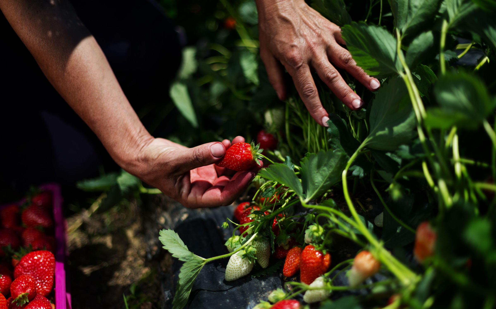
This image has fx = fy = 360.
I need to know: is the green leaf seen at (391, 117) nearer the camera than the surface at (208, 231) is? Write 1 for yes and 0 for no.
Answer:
1
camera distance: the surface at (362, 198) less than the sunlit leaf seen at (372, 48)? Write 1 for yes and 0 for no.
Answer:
0
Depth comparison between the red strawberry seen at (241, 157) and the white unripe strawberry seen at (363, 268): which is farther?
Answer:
The red strawberry.
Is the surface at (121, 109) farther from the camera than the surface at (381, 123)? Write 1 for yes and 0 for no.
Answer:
1
